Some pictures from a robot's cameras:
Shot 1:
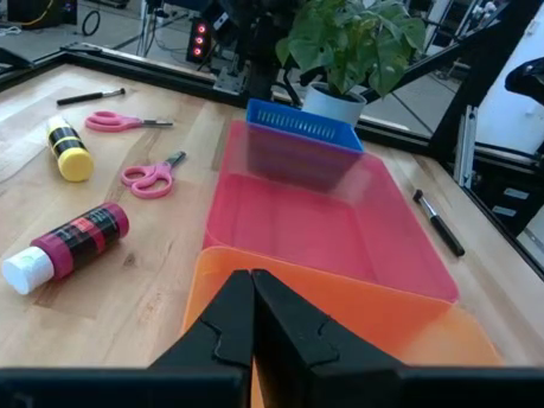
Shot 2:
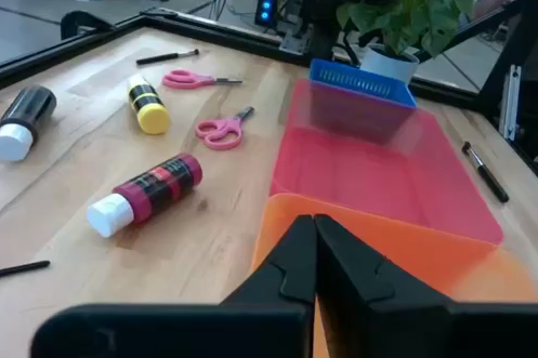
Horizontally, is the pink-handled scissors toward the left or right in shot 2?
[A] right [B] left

[B] left

